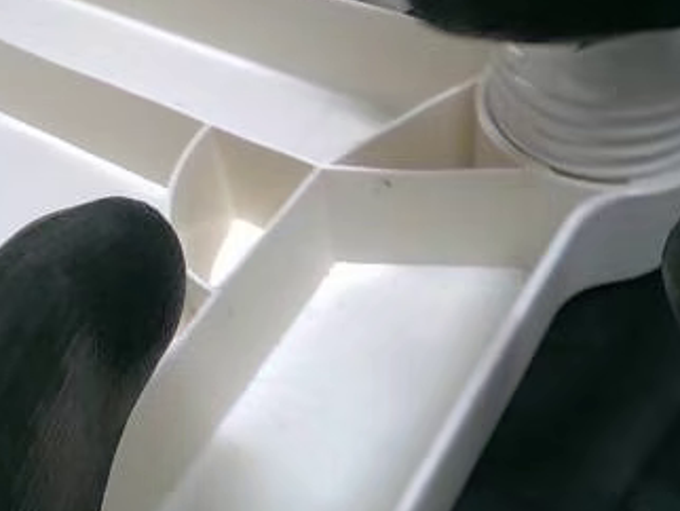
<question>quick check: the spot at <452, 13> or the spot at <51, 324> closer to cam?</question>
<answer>Closer: the spot at <51, 324></answer>
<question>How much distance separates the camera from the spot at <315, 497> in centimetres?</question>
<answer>It's about 17.1 cm away.</answer>
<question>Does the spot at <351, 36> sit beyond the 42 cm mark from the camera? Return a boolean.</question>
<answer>False</answer>
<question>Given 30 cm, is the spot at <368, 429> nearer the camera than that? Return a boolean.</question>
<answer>True</answer>
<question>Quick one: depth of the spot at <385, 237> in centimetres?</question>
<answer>19.3 cm, roughly.</answer>
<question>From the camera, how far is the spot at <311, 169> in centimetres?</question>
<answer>Estimated at 18.6 cm.</answer>
